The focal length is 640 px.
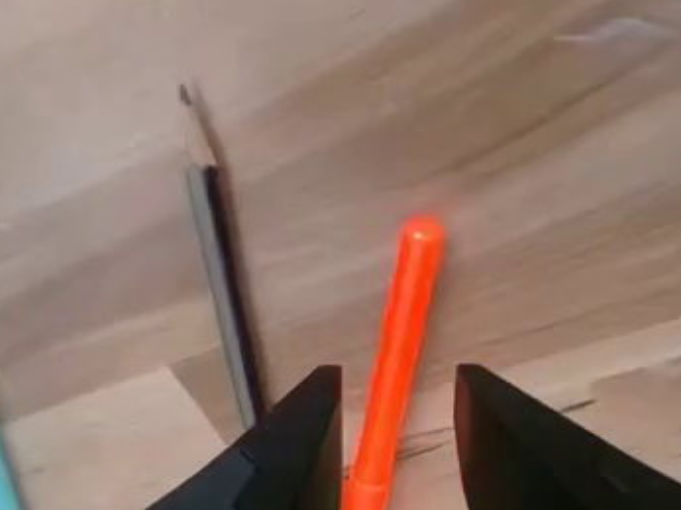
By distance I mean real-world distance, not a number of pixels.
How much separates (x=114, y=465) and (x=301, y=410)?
0.469 ft

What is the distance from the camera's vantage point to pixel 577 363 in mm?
155

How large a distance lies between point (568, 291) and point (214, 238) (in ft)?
0.272

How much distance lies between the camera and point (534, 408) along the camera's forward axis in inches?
3.40

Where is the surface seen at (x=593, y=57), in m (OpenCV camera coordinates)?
(0.049, -0.038, 0.124)

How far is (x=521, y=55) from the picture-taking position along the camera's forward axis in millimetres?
126

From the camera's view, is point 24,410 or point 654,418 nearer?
point 654,418

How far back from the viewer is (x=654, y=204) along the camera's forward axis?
0.134m

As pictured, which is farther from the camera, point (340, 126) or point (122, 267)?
point (122, 267)

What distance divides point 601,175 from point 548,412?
67mm

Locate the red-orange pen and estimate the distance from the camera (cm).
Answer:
(383, 401), 15.8 cm

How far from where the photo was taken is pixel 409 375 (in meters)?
0.156

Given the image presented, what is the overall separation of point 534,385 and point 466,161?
62mm

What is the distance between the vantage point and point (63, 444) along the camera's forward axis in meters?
0.201

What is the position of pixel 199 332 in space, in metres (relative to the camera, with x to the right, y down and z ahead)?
(-0.038, 0.021, 0.170)

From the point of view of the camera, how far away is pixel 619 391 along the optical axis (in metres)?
0.156

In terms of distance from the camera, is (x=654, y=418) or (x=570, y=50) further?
(x=654, y=418)

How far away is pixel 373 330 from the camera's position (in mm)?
160
